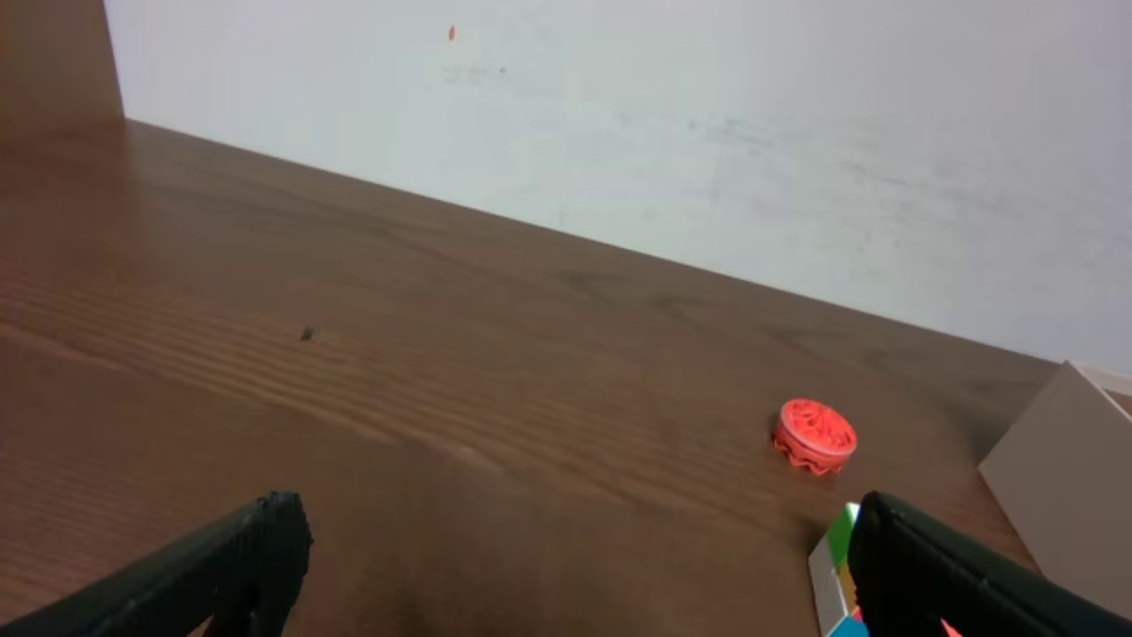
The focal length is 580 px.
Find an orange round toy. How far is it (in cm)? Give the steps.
Location: (816, 436)
Edges: (778, 422), (850, 450)
Span in the image = √((850 − 778)² + (450 − 422)²) = 77 px
True span ≈ 4.8 cm
Distance from the camera = focal length × true span ÷ span in the image = 580 × 4.8 ÷ 77 = 36.2 cm
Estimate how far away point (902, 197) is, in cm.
54.7
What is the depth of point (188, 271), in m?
0.41
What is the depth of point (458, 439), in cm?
33.6
